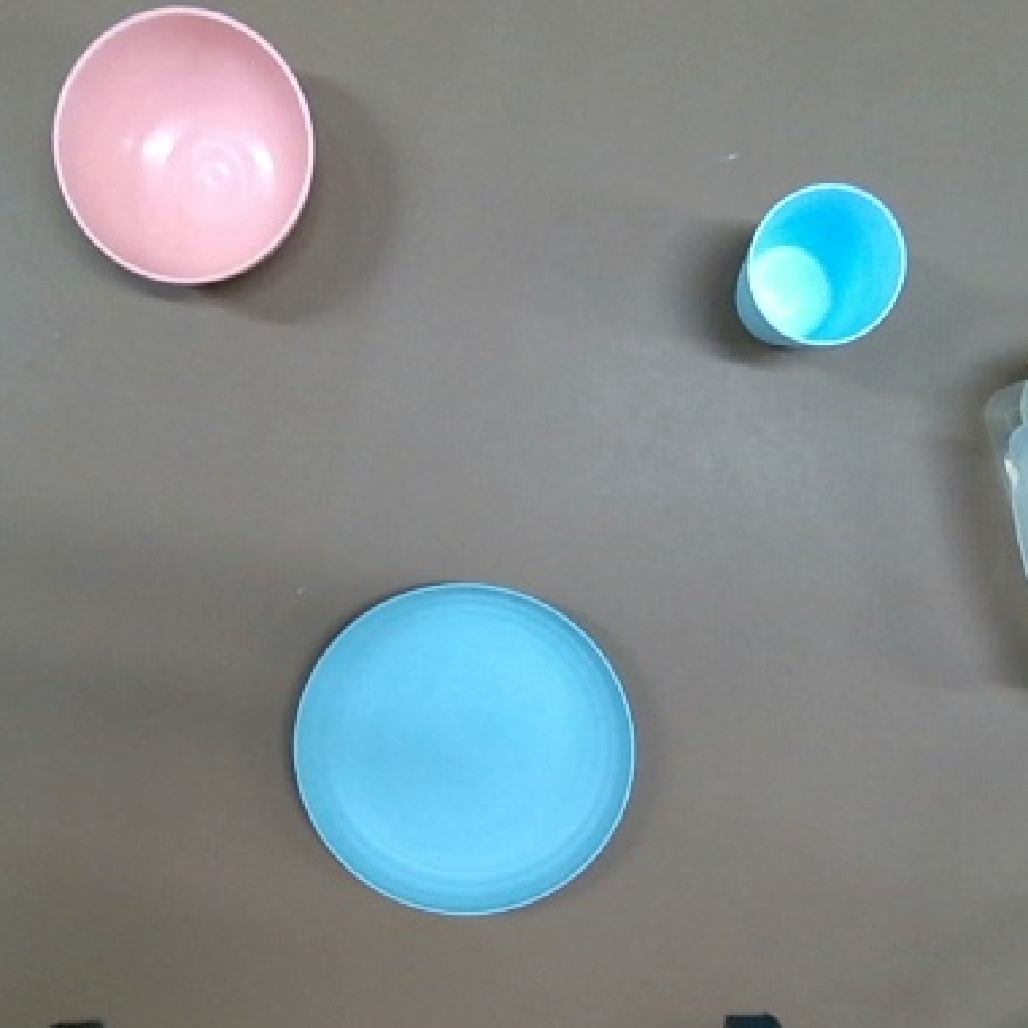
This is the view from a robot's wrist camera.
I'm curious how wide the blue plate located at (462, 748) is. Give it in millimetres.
About 200 millimetres
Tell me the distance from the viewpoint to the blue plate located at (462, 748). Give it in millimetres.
About 627 millimetres
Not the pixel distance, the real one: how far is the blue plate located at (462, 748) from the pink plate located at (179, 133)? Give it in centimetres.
About 37.7 centimetres
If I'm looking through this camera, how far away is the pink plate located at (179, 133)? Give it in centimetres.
About 56.2 centimetres
